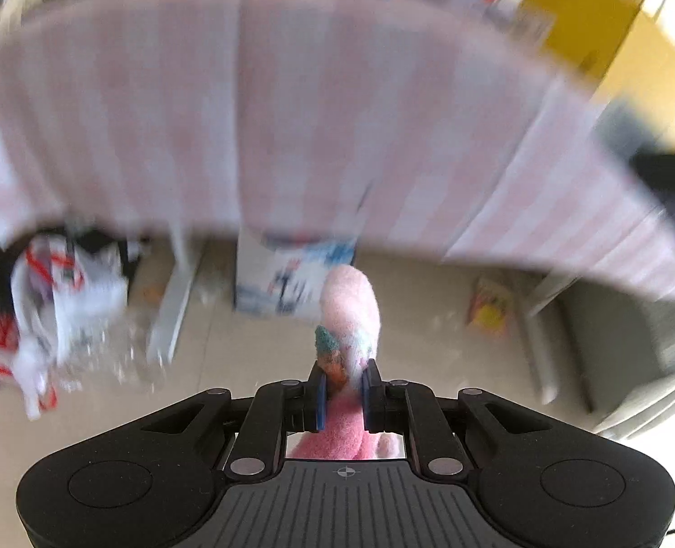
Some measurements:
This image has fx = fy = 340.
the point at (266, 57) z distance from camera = 162 millimeters.
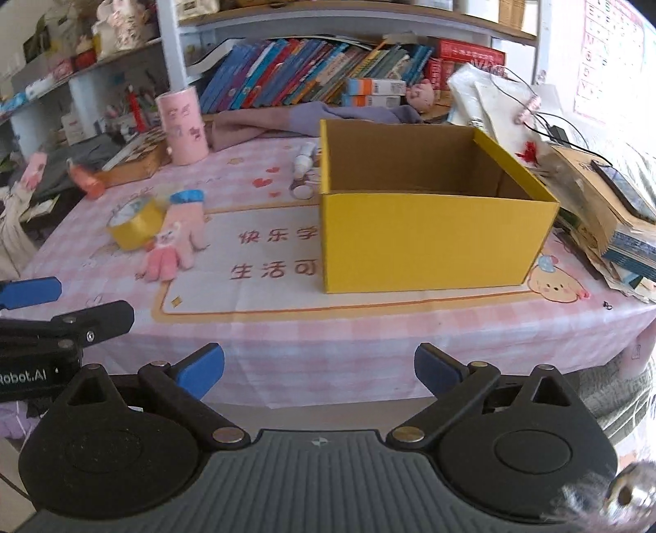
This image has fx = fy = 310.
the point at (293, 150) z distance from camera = 577 millimeters.
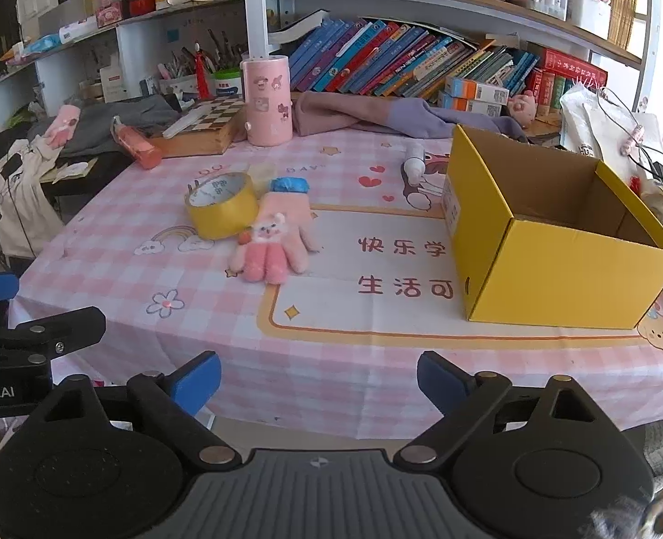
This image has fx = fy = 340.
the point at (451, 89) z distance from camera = 629 millimeters.
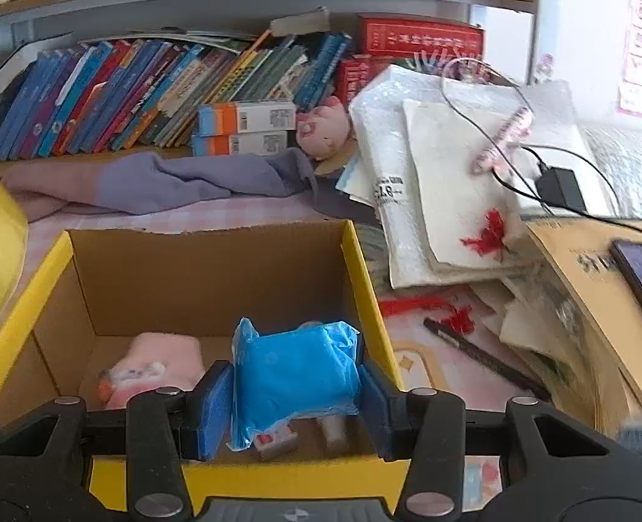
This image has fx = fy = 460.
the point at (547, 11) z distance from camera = 549 millimeters.
